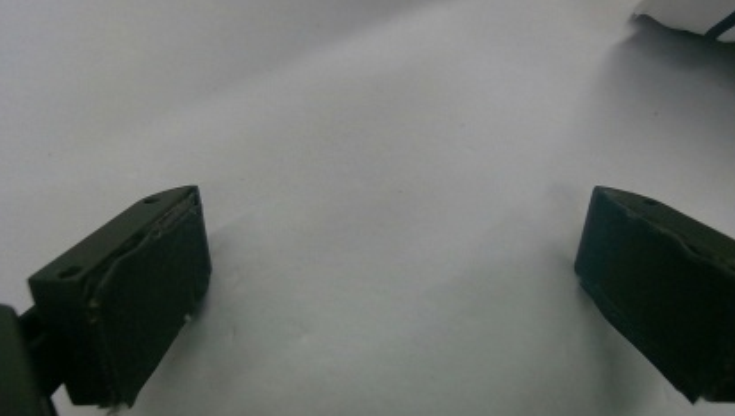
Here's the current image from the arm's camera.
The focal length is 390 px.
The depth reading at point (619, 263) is 75 mm.
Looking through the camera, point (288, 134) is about 105 mm away.
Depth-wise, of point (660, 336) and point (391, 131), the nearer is point (660, 336).
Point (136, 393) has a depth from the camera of 63 mm.
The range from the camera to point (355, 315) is 88 mm.
